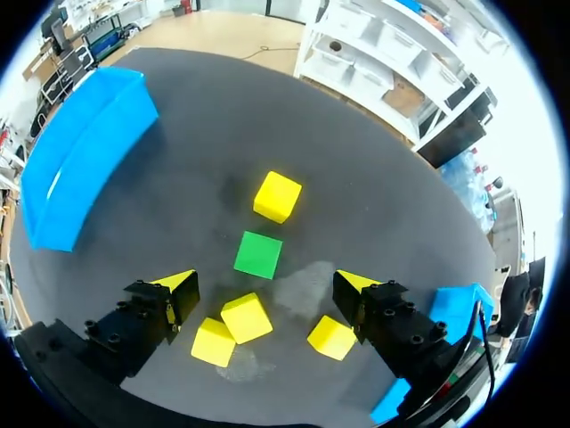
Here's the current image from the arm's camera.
What's the 3D distance point (370, 259) to point (120, 163), in metres?
approx 0.303 m
Estimate depth: point (370, 259). Measure in metres.
Depth: 0.170 m.
Find which of point (296, 73) and point (120, 163) lies farther from the camera.
Point (296, 73) is further away.
depth of point (179, 226)
Measure in metres.
I'd estimate 0.159 m.
